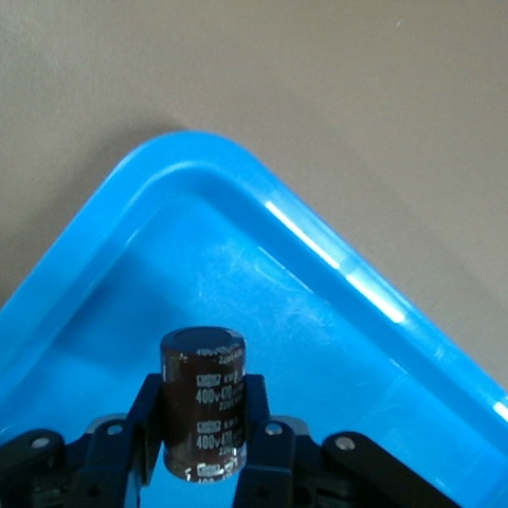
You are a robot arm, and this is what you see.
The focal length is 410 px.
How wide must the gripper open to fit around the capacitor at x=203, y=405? Somewhere near 26 millimetres.
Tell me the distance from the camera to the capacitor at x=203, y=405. Looks like 127 millimetres.
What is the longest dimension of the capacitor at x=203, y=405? I make the capacitor at x=203, y=405 about 50 millimetres.
